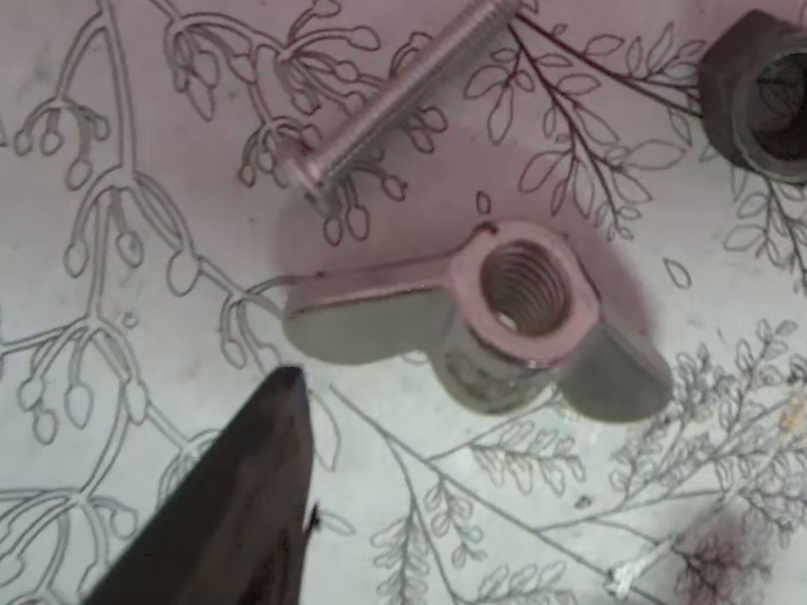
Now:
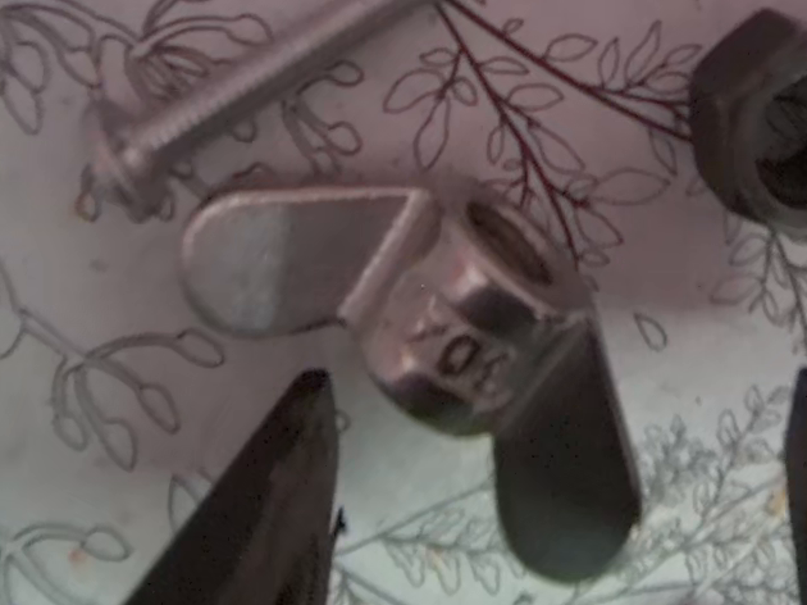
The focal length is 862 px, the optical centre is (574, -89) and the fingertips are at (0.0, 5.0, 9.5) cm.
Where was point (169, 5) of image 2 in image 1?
[305, 21]
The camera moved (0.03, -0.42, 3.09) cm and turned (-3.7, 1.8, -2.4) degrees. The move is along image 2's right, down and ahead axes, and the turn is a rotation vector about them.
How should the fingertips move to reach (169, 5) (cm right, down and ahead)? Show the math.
In image 1: (305, 21)
Lens distortion: small
Without the rotation = (305, 21) rotated by (3.7, -1.8, 2.4) degrees = (273, -46)
Parallax in x = 273 - 169 = 104 px
Pixels from centre = 273 - 574 = -301 px
Depth = (focal length · move right - pixels from centre · move ahead) / parallax = (862 · 0.03 - (-301) · 3.09) / 104 = (25.86 - (-930.09)) / 104 = 955.95 / 104 = 9.2 cm
Right of the camera = (x - centre x) · depth / focal length = (169 - 574) · 9.2 / 862 = -4.3 cm
Down from the camera = (y - centre y) · depth / focal length = (5 - (-89)) · 9.2 / 862 = 1.0 cm
From the fingertips = (right, down, depth) - fingertips = (-4.3, 1.0, 9.2) - (0.0, 5.0, 9.5) = (-4.3, -4.0, -0.3) cm
Between the fingers? no
